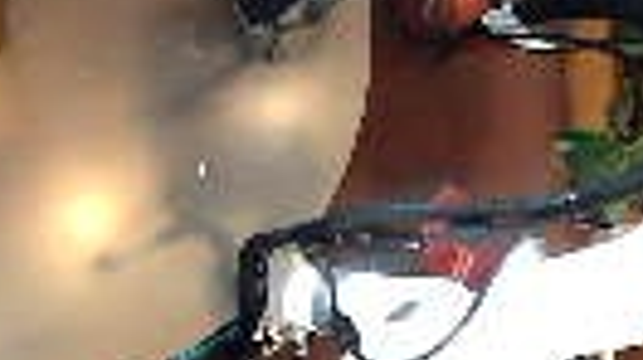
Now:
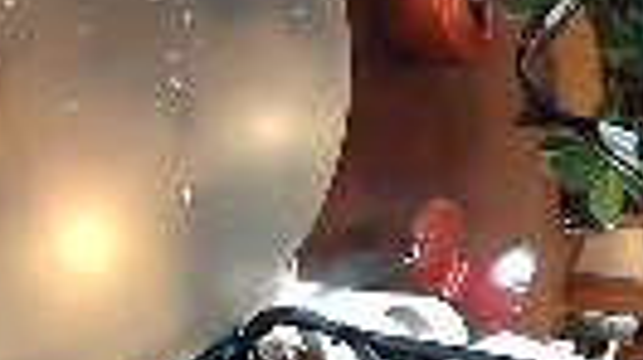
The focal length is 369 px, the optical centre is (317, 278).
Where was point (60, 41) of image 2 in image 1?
[74, 5]
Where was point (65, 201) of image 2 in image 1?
[75, 170]
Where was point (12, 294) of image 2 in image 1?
[16, 265]
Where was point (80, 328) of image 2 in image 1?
[87, 302]
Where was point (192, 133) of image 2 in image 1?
[206, 103]
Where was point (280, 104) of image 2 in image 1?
[297, 75]
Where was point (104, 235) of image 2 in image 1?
[114, 206]
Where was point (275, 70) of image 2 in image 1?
[294, 43]
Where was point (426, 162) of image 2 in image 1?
[437, 148]
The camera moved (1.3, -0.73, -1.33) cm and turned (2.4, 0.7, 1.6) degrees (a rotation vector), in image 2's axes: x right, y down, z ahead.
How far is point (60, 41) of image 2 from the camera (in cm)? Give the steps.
In image 1: (74, 5)
Lens distortion: too large to triangulate
Depth by eye ≈ 27.5 cm
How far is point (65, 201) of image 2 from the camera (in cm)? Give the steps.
In image 1: (75, 170)
Lens distortion: too large to triangulate
Depth by eye ≈ 31.1 cm
